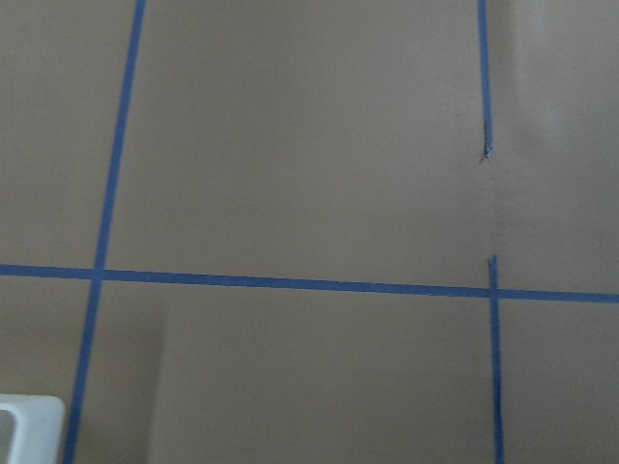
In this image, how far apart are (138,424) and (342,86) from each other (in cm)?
38.9

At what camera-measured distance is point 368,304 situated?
446mm

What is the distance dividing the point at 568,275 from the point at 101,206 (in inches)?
19.16

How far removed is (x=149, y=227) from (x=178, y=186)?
0.049 metres

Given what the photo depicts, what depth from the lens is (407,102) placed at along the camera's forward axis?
0.500 metres

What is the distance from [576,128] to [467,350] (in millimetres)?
298

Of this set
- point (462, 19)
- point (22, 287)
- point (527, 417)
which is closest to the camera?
point (22, 287)

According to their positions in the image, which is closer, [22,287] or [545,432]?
[22,287]

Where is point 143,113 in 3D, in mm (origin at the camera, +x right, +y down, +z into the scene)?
(-166, -121, 448)

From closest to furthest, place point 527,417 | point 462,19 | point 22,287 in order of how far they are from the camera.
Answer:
point 22,287 < point 527,417 < point 462,19

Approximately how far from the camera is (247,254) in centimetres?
43.6

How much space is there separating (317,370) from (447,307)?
14.7cm

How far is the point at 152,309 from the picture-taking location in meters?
0.412

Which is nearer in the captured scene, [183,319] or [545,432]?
[183,319]

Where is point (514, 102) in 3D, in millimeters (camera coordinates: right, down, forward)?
(237, -153, 522)

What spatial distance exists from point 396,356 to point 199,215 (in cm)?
23.6

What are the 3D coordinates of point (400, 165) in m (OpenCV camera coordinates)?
(0.098, -0.074, 0.483)

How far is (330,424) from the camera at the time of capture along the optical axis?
417mm

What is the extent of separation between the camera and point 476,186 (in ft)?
1.615

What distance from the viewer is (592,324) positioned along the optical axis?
48.2 cm

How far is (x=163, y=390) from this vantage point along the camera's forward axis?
0.399 metres

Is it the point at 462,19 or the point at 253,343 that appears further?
the point at 462,19

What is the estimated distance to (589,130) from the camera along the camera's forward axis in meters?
0.531
